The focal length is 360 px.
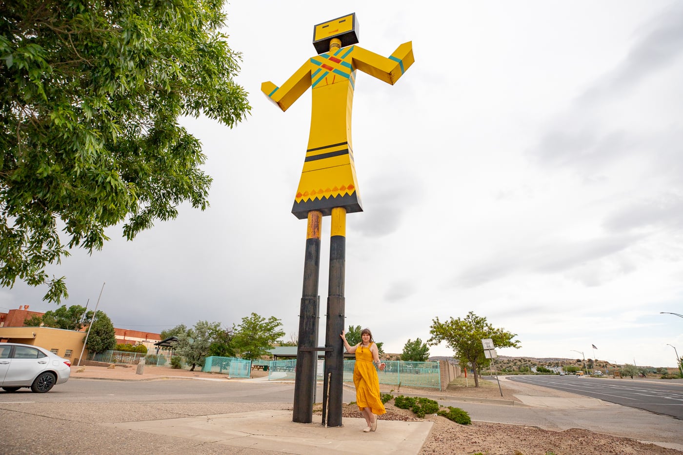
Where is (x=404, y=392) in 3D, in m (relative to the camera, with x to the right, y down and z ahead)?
(3.25, 8.51, 18.44)

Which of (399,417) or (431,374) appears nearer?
(399,417)

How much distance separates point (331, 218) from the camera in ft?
22.4

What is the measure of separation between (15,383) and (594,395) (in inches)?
972

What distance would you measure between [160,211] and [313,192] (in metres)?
3.50

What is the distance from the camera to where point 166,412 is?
6.62 metres

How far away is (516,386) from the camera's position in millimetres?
25812

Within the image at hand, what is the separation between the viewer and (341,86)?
7.54 m

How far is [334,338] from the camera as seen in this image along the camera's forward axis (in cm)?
598

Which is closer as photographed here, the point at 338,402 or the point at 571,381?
the point at 338,402

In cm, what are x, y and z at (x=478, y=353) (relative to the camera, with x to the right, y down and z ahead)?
(845, 775, 2205)

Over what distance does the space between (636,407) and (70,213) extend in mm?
17949

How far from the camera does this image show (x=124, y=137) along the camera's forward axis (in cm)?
661

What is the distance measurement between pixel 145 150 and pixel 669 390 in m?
32.1

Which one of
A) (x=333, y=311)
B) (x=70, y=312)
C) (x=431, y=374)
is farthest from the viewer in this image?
(x=70, y=312)

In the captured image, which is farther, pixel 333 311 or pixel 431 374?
pixel 431 374

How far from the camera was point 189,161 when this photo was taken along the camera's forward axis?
24.8ft

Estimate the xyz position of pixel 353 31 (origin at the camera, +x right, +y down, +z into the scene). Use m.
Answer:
(0.28, -4.38, 8.02)

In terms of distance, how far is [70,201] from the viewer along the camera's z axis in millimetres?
4062

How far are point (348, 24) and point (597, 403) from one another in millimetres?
17491

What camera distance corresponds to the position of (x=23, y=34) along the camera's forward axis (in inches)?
151

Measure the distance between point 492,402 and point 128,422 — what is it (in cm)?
1418

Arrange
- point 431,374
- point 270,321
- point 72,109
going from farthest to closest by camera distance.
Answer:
point 270,321, point 431,374, point 72,109
